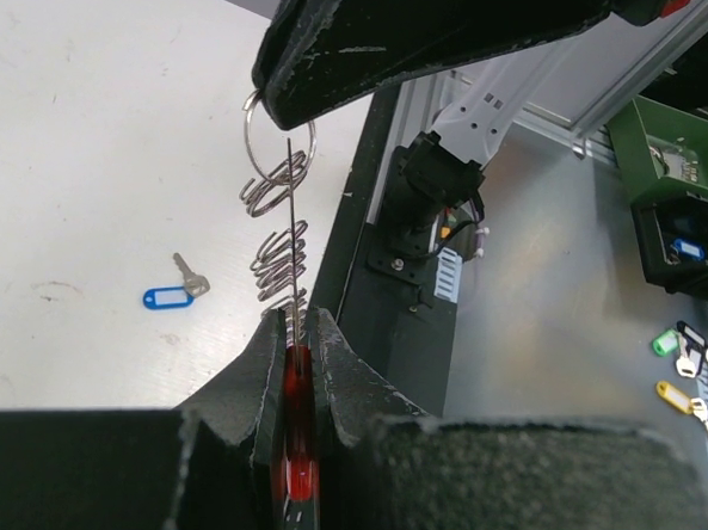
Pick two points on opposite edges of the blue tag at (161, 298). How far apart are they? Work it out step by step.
True span ≈ 4.6 cm
Endpoints: (143, 300), (192, 296)
Span in pixels = √((192 − 143)² + (300 − 296)²) = 49 px
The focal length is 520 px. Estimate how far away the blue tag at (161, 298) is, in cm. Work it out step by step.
Distance from the camera = focal length × true span / span in pixels = 520 × 4.6 / 49 = 48.8 cm
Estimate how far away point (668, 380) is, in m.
0.628
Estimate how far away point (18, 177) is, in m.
0.522
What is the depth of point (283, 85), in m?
0.120
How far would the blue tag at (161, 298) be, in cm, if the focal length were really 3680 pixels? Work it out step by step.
Distance from the camera = focal length × true span / span in pixels = 3680 × 4.6 / 49 = 345.5 cm
